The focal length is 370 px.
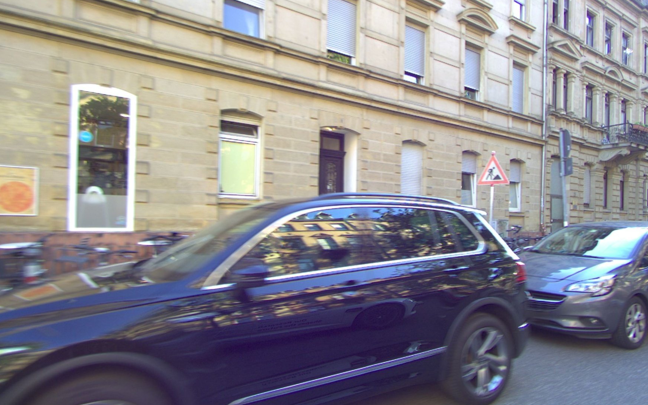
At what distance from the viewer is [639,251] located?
16.8ft

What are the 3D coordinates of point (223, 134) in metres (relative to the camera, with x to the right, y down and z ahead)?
(-2.46, -1.60, 9.14)

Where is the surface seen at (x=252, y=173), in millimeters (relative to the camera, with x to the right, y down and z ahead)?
(-1825, -708, 9499)

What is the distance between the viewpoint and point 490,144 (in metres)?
14.0

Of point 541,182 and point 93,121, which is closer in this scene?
point 93,121

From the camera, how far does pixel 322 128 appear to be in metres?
11.4

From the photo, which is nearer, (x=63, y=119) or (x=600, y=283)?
(x=600, y=283)

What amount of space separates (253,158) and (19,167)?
458 centimetres

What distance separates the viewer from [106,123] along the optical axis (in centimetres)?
1087

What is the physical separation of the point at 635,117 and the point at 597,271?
875 inches

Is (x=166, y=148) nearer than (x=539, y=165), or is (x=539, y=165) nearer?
(x=166, y=148)

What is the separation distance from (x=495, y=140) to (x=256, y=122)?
961 cm

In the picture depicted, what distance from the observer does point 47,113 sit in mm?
7198

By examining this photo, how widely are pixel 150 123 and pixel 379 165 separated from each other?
6.32m

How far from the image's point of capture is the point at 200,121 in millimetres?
8612

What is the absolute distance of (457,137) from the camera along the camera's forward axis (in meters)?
13.0

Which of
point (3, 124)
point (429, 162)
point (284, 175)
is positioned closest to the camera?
point (3, 124)

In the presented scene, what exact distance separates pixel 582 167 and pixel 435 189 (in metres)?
10.7

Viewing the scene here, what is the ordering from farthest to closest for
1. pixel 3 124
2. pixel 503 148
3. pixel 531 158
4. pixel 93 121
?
pixel 531 158, pixel 503 148, pixel 93 121, pixel 3 124

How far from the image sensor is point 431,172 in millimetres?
12351

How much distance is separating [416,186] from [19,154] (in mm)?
10223

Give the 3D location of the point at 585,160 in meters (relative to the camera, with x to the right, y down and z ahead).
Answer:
(12.93, -2.01, 17.78)

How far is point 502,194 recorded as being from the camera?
1432 centimetres
